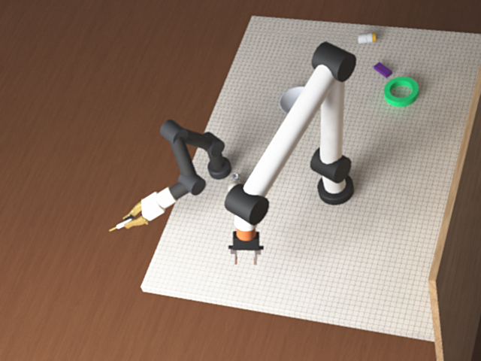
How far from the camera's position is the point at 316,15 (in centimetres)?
498.4

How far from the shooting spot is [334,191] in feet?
11.13

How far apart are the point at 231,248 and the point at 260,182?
24.4 centimetres

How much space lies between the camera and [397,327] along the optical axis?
10.209ft

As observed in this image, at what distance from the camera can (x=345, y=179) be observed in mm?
3425

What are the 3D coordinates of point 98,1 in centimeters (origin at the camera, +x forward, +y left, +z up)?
(533.2, 68.7, 86.5)

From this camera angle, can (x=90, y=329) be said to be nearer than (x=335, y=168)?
No

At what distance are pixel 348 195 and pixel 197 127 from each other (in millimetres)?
1438

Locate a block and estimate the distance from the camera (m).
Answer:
(382, 70), 3.701 m

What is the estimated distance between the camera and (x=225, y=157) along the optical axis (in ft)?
11.72

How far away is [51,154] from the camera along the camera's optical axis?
4774 millimetres

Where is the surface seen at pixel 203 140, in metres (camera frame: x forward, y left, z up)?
(3.408, 0.115, 0.125)

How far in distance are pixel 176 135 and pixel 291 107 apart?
556mm

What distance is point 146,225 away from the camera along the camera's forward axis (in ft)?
14.55

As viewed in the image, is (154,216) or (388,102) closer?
(154,216)

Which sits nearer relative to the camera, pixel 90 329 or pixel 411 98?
pixel 411 98

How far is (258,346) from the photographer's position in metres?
4.00

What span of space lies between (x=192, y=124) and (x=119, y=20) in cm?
80.6
